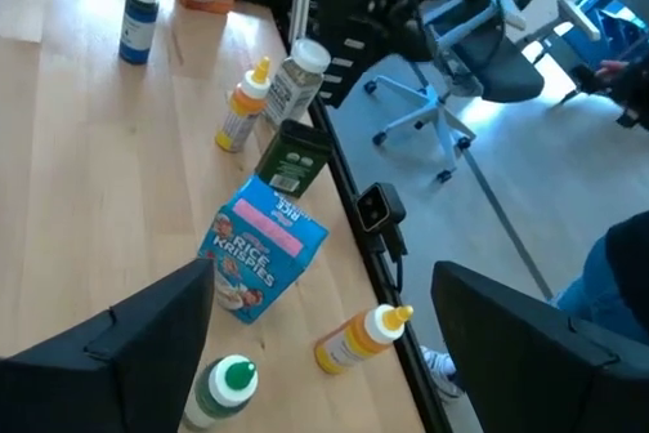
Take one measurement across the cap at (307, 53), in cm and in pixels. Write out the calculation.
Actual span ≈ 4.6 cm
Edges: (292, 46), (329, 65)
Apparent span = √((329 - 292)² + (65 - 46)²) = 42 px
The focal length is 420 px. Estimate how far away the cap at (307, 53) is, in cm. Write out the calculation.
Depth = focal length · actual span / apparent span = 420 · 4.6 / 42 = 46.0 cm
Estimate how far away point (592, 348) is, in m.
0.06
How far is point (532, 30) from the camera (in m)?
2.02
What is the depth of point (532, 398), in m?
0.07
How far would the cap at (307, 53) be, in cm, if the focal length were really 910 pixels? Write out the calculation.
Depth = focal length · actual span / apparent span = 910 · 4.6 / 42 = 99.7 cm
